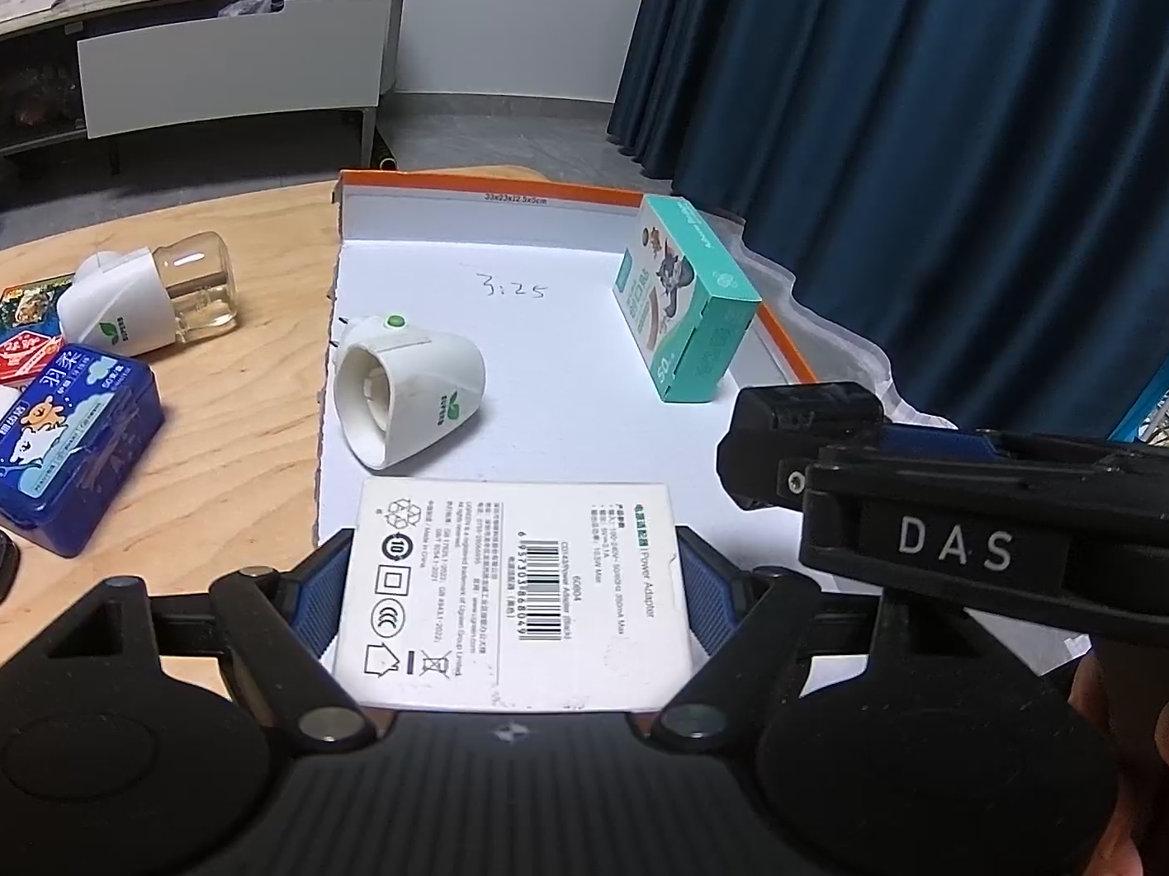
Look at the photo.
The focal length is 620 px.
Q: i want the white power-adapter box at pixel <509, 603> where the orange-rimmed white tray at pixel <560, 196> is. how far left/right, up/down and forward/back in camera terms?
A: 2.9 centimeters to the right / 16.8 centimeters up / 24.6 centimeters forward
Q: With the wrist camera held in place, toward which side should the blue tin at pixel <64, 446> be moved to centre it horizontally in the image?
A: Right
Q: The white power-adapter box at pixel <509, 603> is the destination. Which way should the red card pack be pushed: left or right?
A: Right
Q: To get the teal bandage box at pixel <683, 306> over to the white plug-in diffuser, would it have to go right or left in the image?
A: Left
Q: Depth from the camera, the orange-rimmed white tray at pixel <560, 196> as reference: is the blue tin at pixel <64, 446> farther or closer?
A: Closer
